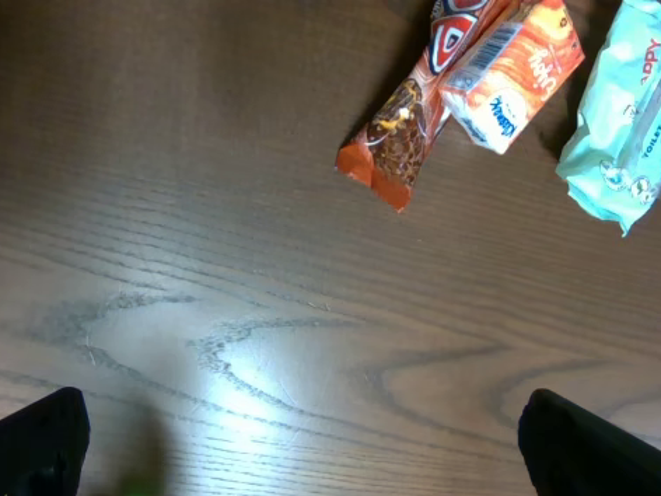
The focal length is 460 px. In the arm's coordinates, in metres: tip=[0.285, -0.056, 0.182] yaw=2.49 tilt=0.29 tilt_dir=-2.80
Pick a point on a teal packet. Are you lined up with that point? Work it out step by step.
Teal packet: pixel (654, 79)
Spot straight below the gripper: (250, 241)
Offset right in the image ≈ 0.224 m
Offset up in the image ≈ 0.097 m
Image right, in the arm's axes = (cos(yaw), sin(yaw)) = (cos(2.49), sin(2.49)) = (-0.795, 0.606)
Image up, in the arm's axes = (-sin(yaw), cos(yaw)) = (-0.606, -0.795)
Move = offset right × image right + offset up × image up = 0.224 × (-0.795, 0.606) + 0.097 × (-0.606, -0.795) = (-0.237, 0.059) m
Target = tip + move = (0.285, -0.056) + (-0.237, 0.059) = (0.048, 0.003) m
Length of the move = √((-0.237)² + 0.059²) = 0.244 m
Lined up (within 0.02 m)? 0.244 ≥ 0.02, so no
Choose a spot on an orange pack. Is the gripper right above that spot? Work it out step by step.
Orange pack: pixel (517, 65)
Spot straight below the gripper: (250, 241)
Offset right in the image ≈ 0.135 m
Offset up in the image ≈ 0.099 m
Image right, in the arm's axes = (cos(yaw), sin(yaw)) = (cos(2.49), sin(2.49)) = (-0.795, 0.606)
Image up, in the arm's axes = (-sin(yaw), cos(yaw)) = (-0.606, -0.795)
Move = offset right × image right + offset up × image up = 0.135 × (-0.795, 0.606) + 0.099 × (-0.606, -0.795) = (-0.167, 0.003) m
Target = tip + move = (0.285, -0.056) + (-0.167, 0.003) = (0.118, -0.053) m
Length of the move = √((-0.167)² + 0.003²) = 0.167 m
Lined up (within 0.02 m)? 0.167 ≥ 0.02, so no
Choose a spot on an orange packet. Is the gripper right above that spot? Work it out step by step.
Orange packet: pixel (384, 154)
Spot straight below the gripper: (250, 241)
Offset right in the image ≈ 0.071 m
Offset up in the image ≈ 0.053 m
Image right, in the arm's axes = (cos(yaw), sin(yaw)) = (cos(2.49), sin(2.49)) = (-0.795, 0.606)
Image up, in the arm's axes = (-sin(yaw), cos(yaw)) = (-0.606, -0.795)
Move = offset right × image right + offset up × image up = 0.071 × (-0.795, 0.606) + 0.053 × (-0.606, -0.795) = (-0.089, 0.001) m
Target = tip + move = (0.285, -0.056) + (-0.089, 0.001) = (0.196, -0.055) m
Length of the move = √((-0.089)² + 0.001²) = 0.089 m
Lined up (within 0.02 m)? 0.089 ≥ 0.02, so no
